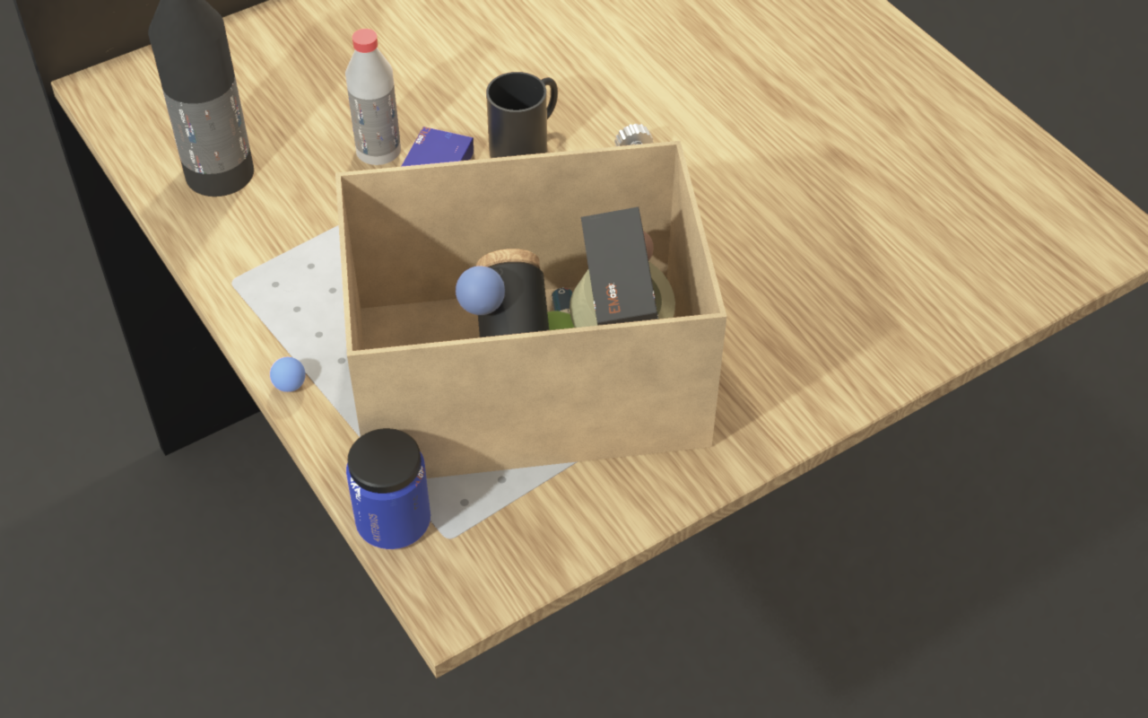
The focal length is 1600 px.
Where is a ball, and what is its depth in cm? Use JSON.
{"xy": [287, 374], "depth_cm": 179.4}
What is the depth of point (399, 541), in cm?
167.1
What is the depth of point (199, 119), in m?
1.923
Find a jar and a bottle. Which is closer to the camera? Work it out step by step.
Jar: pixel (388, 488), depth ≈ 160.2 cm
Bottle: pixel (372, 101), depth ≈ 197.9 cm
Comparison: 160.2 < 197.9
Closer to the camera: jar
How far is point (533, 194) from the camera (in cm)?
179.2
